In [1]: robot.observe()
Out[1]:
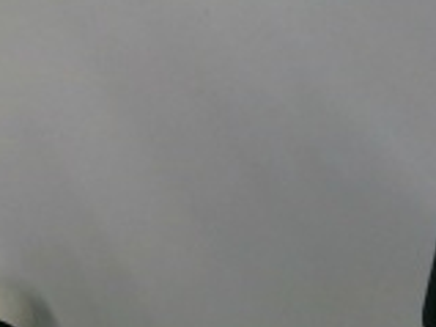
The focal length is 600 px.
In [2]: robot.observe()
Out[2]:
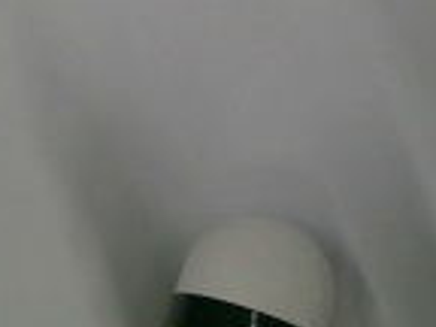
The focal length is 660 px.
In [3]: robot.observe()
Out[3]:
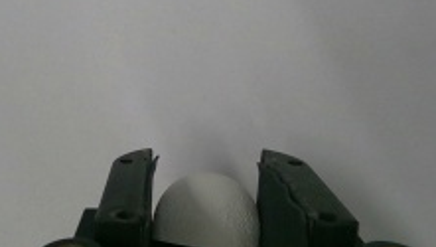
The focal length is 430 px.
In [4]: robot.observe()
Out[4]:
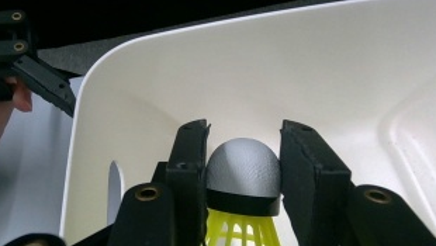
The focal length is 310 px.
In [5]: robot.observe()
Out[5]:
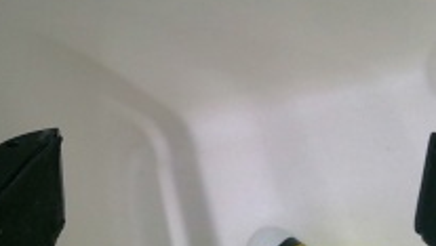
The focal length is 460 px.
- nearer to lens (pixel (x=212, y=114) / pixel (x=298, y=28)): pixel (x=298, y=28)
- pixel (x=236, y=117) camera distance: 28.2 cm
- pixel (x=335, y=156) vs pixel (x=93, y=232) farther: pixel (x=335, y=156)
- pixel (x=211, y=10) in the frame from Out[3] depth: 13.8 cm
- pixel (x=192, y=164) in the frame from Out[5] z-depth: 27.6 cm
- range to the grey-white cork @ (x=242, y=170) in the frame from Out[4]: 9.2 cm
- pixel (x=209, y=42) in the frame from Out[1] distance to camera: 26.3 cm
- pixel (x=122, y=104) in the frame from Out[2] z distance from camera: 13.5 cm
